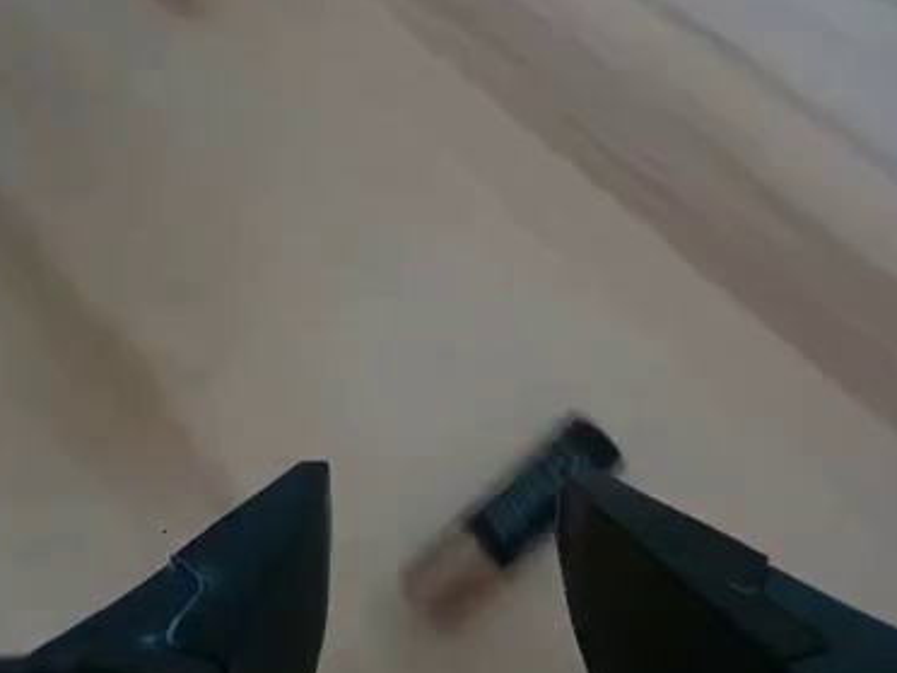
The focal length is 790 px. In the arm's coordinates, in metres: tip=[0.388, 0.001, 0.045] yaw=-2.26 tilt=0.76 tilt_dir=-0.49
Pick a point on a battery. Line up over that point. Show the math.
Battery: pixel (505, 529)
Where the gripper would land: (467, 546)
Gap right in the image ~ 0.008 m
Gap up in the image ~ 0.003 m
Image right, in the arm's axes = (cos(yaw), sin(yaw)) = (cos(-2.26), sin(-2.26)) = (-0.636, -0.772)
Image up, in the arm's axes = (-sin(yaw), cos(yaw)) = (0.772, -0.636)
Move = gap right * image right + gap up * image up = 0.008 * (-0.636, -0.772) + 0.003 * (0.772, -0.636) = (-0.003, -0.008) m
New position = tip + move = (0.388, 0.001) + (-0.003, -0.008) = (0.385, -0.007) m
Length of the move = sqrt((-0.003)**2 + (-0.008)**2) = 0.009 m
Lined up before the move (within 0.02 m)? 0.009 < 0.02, so yes
